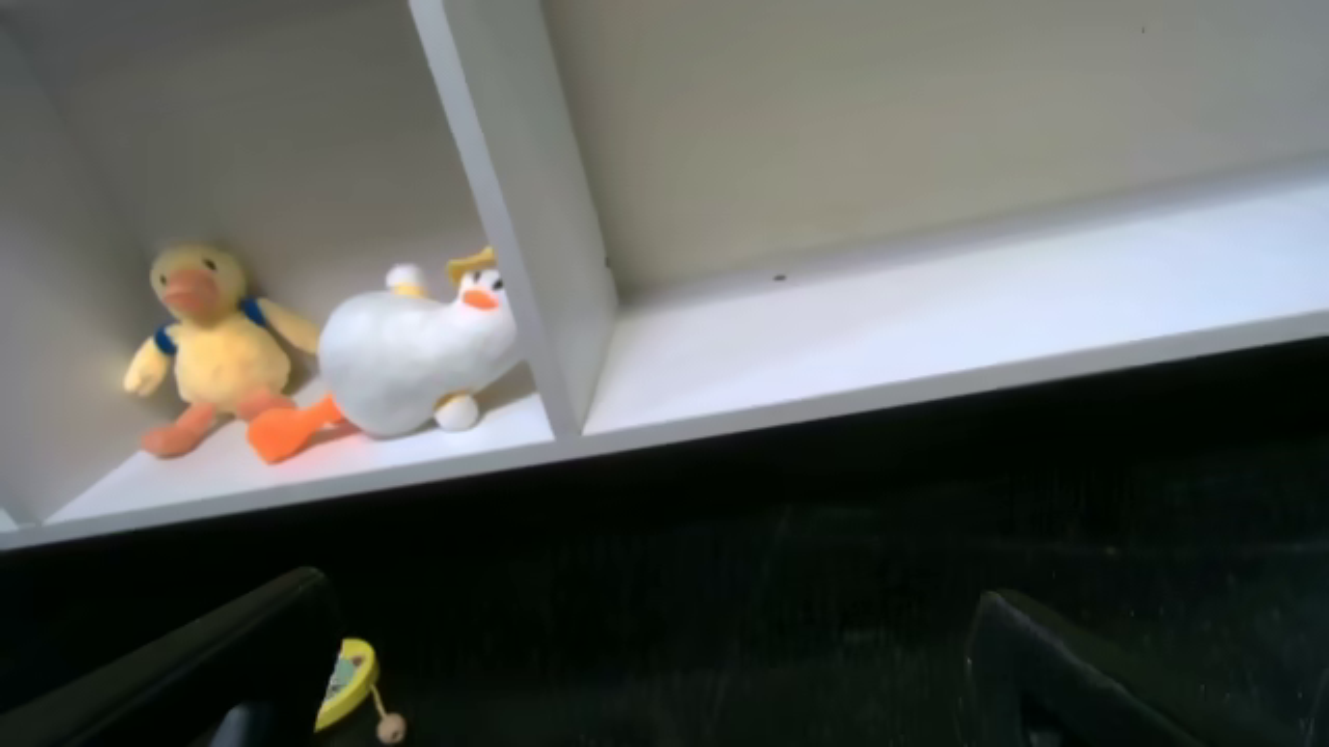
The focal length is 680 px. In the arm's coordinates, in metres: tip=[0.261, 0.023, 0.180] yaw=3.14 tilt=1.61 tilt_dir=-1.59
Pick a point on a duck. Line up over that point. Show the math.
Duck: at (223, 353)
Going straight down, the gripper lands: below the image
Error right in the image ≈ -0.294 m
Error up in the image ≈ 0.306 m
Image right, in the arm's axes = (cos(yaw), sin(yaw)) = (cos(3.14), sin(3.14)) = (-1.000, 0.002)
Image up, in the arm's axes = (-sin(yaw), cos(yaw)) = (-0.002, -1.000)
Move = error right × image right + error up × image up = -0.294 × (-1.000, 0.002) + 0.306 × (-0.002, -1.000) = (0.293, -0.307) m
New position = tip + move = (0.261, 0.023) + (0.293, -0.307) = (0.554, -0.284) m
Length of the move = √(0.293² + (-0.307)²) = 0.424 m
Lined up to begin with (within 0.02 m)? 0.424 ≥ 0.02, so no
